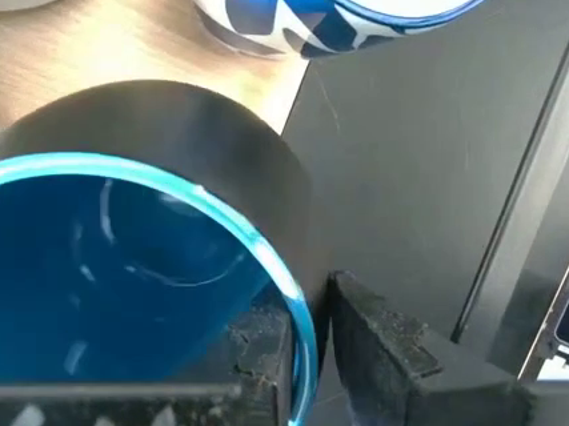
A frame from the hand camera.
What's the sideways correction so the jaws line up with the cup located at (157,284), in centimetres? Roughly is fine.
6 cm left

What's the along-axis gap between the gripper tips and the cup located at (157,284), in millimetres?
53 mm

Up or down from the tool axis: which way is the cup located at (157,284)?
down

